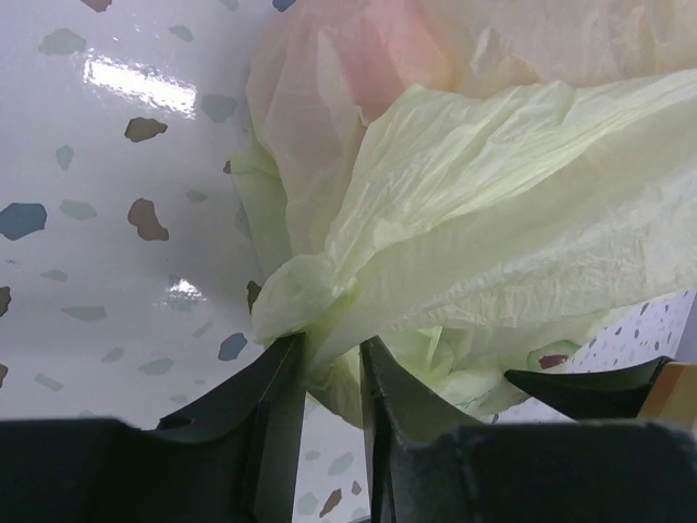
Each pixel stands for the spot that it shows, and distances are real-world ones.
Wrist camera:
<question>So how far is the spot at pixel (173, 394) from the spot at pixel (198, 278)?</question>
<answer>~5.6 cm.</answer>
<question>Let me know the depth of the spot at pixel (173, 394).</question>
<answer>~19.6 cm.</answer>
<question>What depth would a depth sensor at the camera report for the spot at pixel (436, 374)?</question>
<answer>~24.6 cm.</answer>
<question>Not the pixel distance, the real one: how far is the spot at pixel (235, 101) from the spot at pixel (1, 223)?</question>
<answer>~9.7 cm.</answer>
